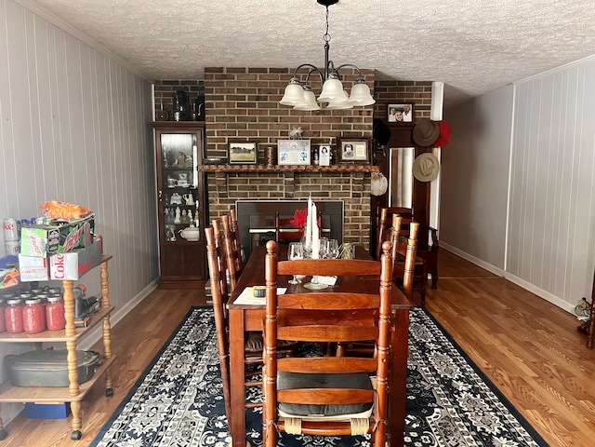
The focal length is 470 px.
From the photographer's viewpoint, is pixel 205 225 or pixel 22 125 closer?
pixel 22 125

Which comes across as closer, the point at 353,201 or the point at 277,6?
the point at 277,6

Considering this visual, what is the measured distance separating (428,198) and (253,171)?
226 centimetres

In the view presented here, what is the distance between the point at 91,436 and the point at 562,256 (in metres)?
4.30

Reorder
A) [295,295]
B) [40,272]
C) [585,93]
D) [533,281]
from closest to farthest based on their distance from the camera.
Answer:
[295,295]
[40,272]
[585,93]
[533,281]

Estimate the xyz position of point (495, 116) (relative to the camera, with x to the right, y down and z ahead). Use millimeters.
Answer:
(2545, -1365, 6066)

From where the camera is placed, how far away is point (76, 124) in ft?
11.3

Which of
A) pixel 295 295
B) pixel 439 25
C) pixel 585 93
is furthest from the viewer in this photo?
pixel 585 93

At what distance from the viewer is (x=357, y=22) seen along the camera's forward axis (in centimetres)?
319

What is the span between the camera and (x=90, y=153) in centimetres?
370

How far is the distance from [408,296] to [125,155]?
3274 mm

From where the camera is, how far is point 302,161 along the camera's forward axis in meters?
4.85

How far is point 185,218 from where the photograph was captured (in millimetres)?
5391

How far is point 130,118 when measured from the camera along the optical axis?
15.5ft

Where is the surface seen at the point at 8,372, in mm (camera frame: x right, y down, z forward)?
(-1494, 768, 2449)

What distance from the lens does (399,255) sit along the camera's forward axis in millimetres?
5328

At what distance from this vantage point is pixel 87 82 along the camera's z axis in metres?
3.66

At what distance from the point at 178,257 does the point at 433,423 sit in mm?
3596

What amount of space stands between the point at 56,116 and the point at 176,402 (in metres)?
1.99

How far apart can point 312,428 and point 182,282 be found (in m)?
3.89

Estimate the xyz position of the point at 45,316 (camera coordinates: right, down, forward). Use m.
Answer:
(-1.27, 0.47, 2.38)

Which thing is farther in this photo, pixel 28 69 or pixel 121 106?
pixel 121 106

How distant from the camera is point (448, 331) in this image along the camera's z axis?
153 inches
